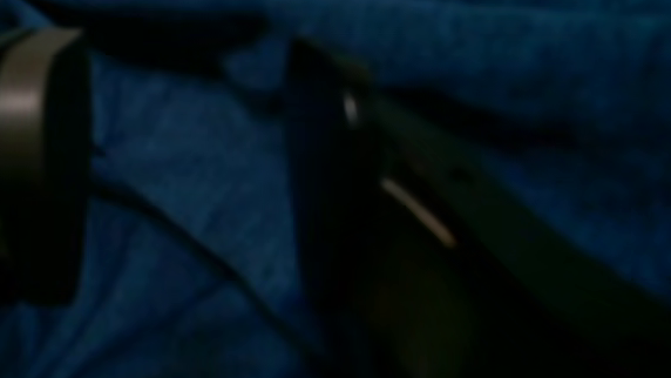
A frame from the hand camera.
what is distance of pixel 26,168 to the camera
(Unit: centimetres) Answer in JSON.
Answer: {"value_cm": 7.9}
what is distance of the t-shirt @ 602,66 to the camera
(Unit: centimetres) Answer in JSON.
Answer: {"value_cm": 11.0}
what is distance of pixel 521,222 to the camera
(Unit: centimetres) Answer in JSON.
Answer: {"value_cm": 7.6}
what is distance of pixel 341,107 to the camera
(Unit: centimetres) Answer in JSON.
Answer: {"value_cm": 9.5}
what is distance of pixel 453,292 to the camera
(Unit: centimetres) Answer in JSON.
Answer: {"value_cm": 7.8}
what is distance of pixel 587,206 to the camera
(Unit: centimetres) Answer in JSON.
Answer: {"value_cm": 11.4}
